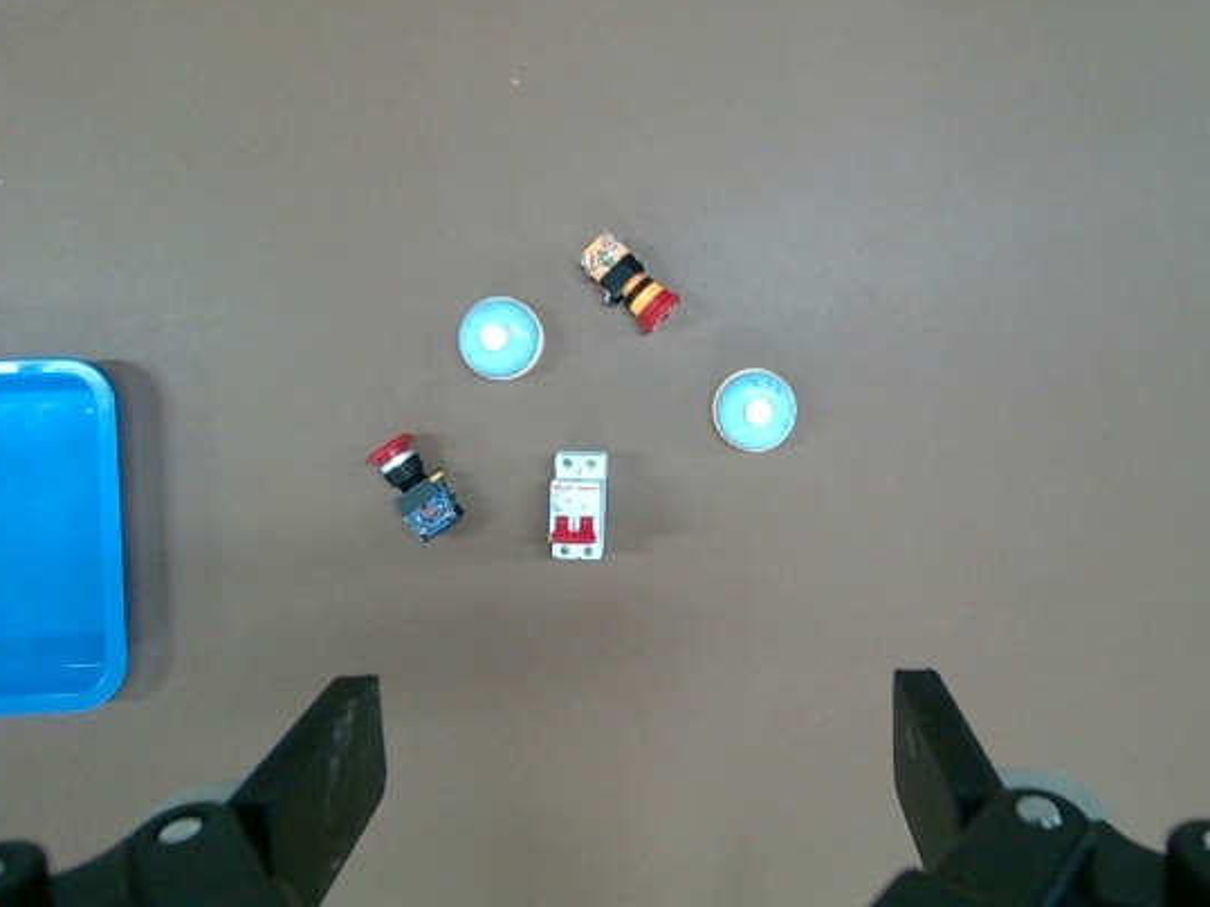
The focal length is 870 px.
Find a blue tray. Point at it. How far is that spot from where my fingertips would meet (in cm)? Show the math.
Where the fingertips would meet: at (637, 688), depth: about 16.4 cm
Blue tray: at (48, 557), depth: about 66.3 cm
Ahead = object depth - fingertip depth = 66.3 - 16.4 = 49.9 cm
Right of the fingertips: about -48.7 cm
Down from the fingertips: about 8.4 cm
Straight-line distance = sqrt(ahead^2 + right^2 + down^2) = sqrt(49.9^2 + (-48.7)^2 + 8.4^2) = 70.2 cm
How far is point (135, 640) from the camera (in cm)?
66.9
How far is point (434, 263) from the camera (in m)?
0.67
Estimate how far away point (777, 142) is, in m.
0.68
